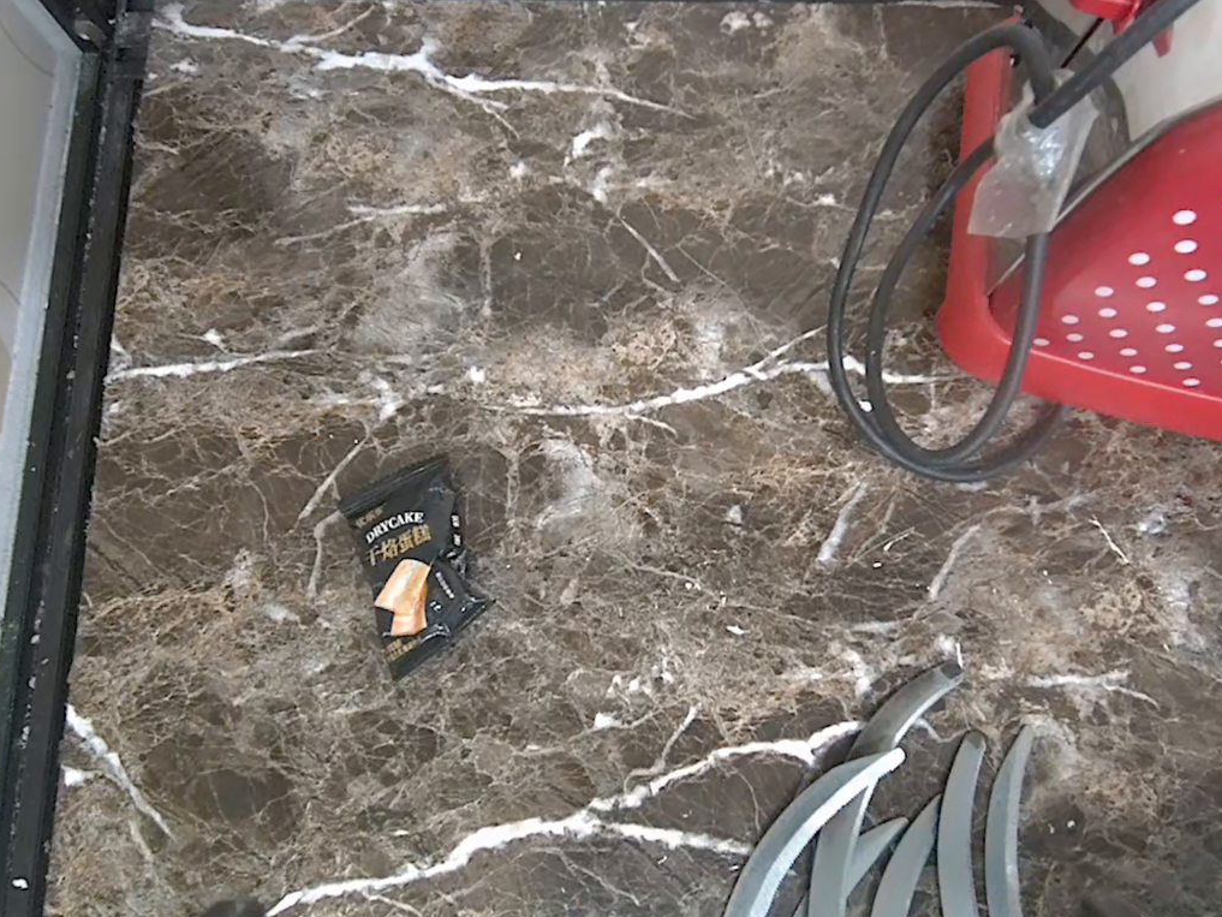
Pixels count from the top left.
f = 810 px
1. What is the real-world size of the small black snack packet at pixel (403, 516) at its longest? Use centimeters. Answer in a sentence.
Lengthwise, the small black snack packet at pixel (403, 516) comes in at around 7.7 cm.
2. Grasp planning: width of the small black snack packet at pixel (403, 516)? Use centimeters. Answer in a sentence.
For the small black snack packet at pixel (403, 516), the width is 4.3 cm.
